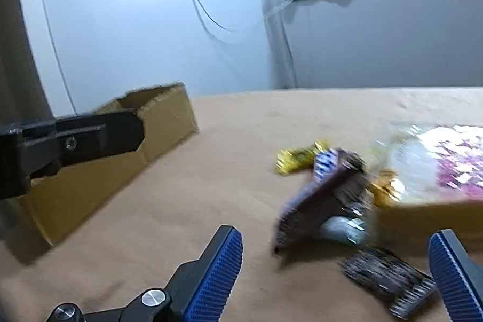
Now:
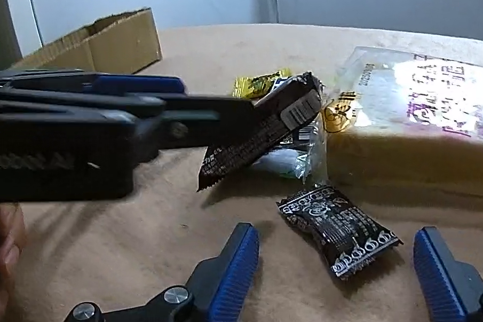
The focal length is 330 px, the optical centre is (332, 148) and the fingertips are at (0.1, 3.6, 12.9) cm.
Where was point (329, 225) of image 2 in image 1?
[384, 278]
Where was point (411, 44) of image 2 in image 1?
[430, 102]
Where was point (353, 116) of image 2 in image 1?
[394, 189]
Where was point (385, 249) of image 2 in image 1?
[431, 292]
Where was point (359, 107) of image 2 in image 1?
[398, 181]
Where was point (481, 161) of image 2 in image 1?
out of view
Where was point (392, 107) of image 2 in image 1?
[424, 178]
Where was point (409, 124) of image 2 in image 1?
[439, 191]
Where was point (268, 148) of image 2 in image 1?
[325, 219]
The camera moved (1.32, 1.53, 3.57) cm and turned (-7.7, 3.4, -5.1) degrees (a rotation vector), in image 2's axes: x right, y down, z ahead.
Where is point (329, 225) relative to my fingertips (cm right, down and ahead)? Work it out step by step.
Match in image 1: (384, 278)
Lens distortion: too large to triangulate
Estimated depth ~ 12.5 cm
Right of the camera = (x - centre x) * depth / focal length = (329 - 332) * 12.5 / 330 = -0.1 cm
Down from the camera = (y - centre y) * depth / focal length = (225 - 148) * 12.5 / 330 = 2.9 cm
From the fingertips = (right, down, depth) - fingertips = (-0.1, 2.9, 12.5) - (0.1, 3.6, 12.9) = (-0.2, -0.7, -0.4) cm
If I closed now, would that point be between the fingertips? yes
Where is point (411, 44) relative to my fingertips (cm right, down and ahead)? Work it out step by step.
Match in image 1: (430, 102)
Lens distortion: too large to triangulate
Estimated depth ~ 32.8 cm
Right of the camera ~ 8.4 cm
Down from the camera ~ -11.0 cm
From the fingertips = (right, down, depth) - fingertips = (8.4, -11.0, 32.8) - (0.1, 3.6, 12.9) = (8.3, -14.6, 19.9) cm
If I closed now, would that point be between the fingertips? no
